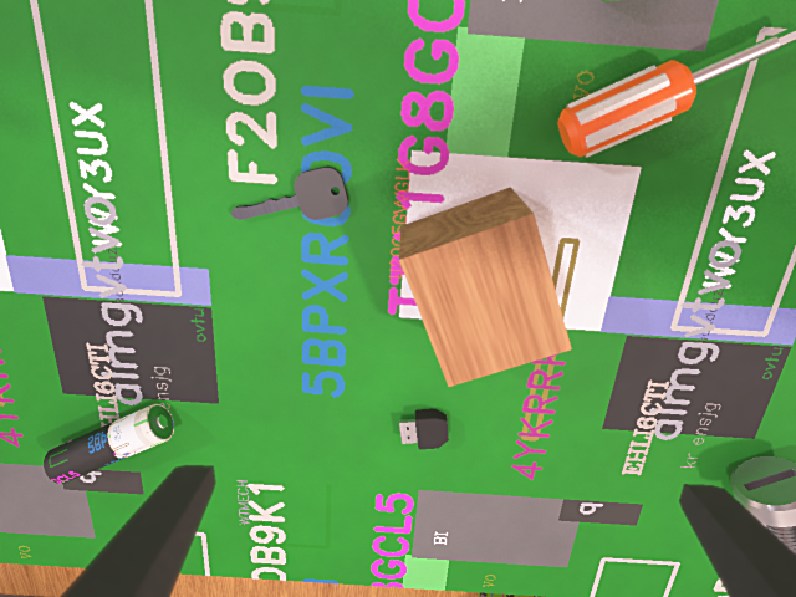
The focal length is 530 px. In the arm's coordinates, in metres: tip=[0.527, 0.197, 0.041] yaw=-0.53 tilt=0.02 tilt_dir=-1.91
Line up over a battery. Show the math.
Battery: pixel (108, 444)
Where the gripper would land: (427, 279)
Error right in the image ≈ -0.163 m
Error up in the image ≈ -0.111 m
Image right, in the arm's axes = (cos(yaw), sin(yaw)) = (cos(-0.53), sin(-0.53)) = (0.863, -0.506)
Image up, in the arm's axes = (-sin(yaw), cos(yaw)) = (0.506, 0.863)
Move = error right × image right + error up × image up = -0.163 × (0.863, -0.506) + (-0.111) × (0.506, 0.863) = (-0.197, -0.013) m
Target = tip + move = (0.527, 0.197) + (-0.197, -0.013) = (0.330, 0.184) m
Distance to move = √((-0.197)² + (-0.013)²) = 0.197 m
Lined up to begin with (within 0.02 m)? 0.197 ≥ 0.02, so no
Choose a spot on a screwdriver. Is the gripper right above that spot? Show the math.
Screwdriver: pixel (647, 98)
Where the gripper would land: (427, 279)
Error right in the image ≈ 0.084 m
Error up in the image ≈ 0.069 m
Image right, in the arm's axes = (cos(yaw), sin(yaw)) = (cos(-0.53), sin(-0.53)) = (0.863, -0.506)
Image up, in the arm's axes = (-sin(yaw), cos(yaw)) = (0.506, 0.863)
Move = error right × image right + error up × image up = 0.084 × (0.863, -0.506) + 0.069 × (0.506, 0.863) = (0.107, 0.017) m
Target = tip + move = (0.527, 0.197) + (0.107, 0.017) = (0.634, 0.214) m
Distance to move = √(0.107² + 0.017²) = 0.108 m
Lined up (within 0.02 m)? 0.108 ≥ 0.02, so no
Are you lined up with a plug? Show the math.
Plug: pixel (425, 429)
Where the gripper would land: (427, 279)
Error right in the image ≈ 0.005 m
Error up in the image ≈ -0.102 m
Image right, in the arm's axes = (cos(yaw), sin(yaw)) = (cos(-0.53), sin(-0.53)) = (0.863, -0.506)
Image up, in the arm's axes = (-sin(yaw), cos(yaw)) = (0.506, 0.863)
Move = error right × image right + error up × image up = 0.005 × (0.863, -0.506) + (-0.102) × (0.506, 0.863) = (-0.047, -0.091) m
Target = tip + move = (0.527, 0.197) + (-0.047, -0.091) = (0.480, 0.106) m
Distance to move = √((-0.047)² + (-0.091)²) = 0.102 m
Lined up (within 0.02 m)? 0.102 ≥ 0.02, so no
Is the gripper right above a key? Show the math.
Key: pixel (306, 197)
Where the gripper would land: (427, 279)
Error right in the image ≈ -0.055 m
Error up in the image ≈ 0.021 m
Image right, in the arm's axes = (cos(yaw), sin(yaw)) = (cos(-0.53), sin(-0.53)) = (0.863, -0.506)
Image up, in the arm's axes = (-sin(yaw), cos(yaw)) = (0.506, 0.863)
Move = error right × image right + error up × image up = -0.055 × (0.863, -0.506) + 0.021 × (0.506, 0.863) = (-0.037, 0.046) m
Target = tip + move = (0.527, 0.197) + (-0.037, 0.046) = (0.490, 0.243) m
Distance to move = √((-0.037)² + 0.046²) = 0.059 m
Lined up (within 0.02 m)? 0.059 ≥ 0.02, so no
